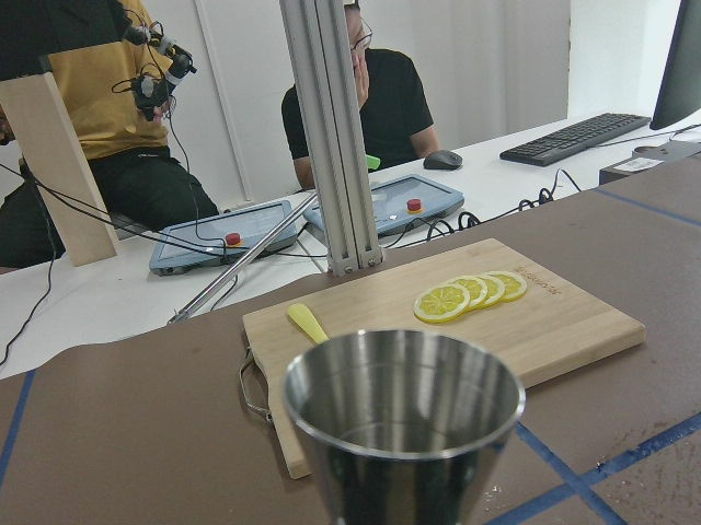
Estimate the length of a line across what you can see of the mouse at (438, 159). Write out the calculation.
Actual span: about 9.5 cm
Edges: (424, 159), (461, 159)
Span in pixels = 461 - 424 = 37 px
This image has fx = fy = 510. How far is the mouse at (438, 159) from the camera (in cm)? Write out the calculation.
Depth = focal length * actual span / span in pixels = 510 * 9.5 / 37 = 130.9 cm
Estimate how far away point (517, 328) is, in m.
0.473
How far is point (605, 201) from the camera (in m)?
0.735
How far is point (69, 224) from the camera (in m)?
1.091
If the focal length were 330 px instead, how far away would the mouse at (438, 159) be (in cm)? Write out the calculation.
Depth = focal length * actual span / span in pixels = 330 * 9.5 / 37 = 84.7 cm
